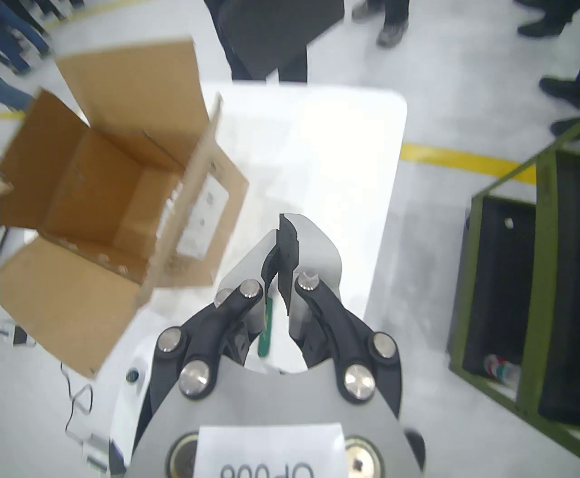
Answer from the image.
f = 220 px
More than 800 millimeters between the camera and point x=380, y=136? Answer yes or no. No
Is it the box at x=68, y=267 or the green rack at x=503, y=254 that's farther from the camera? green rack
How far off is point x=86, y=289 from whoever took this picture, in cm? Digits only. 29.5
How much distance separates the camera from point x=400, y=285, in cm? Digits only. 91.1
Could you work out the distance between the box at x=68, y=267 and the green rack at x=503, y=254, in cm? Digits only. 122.7
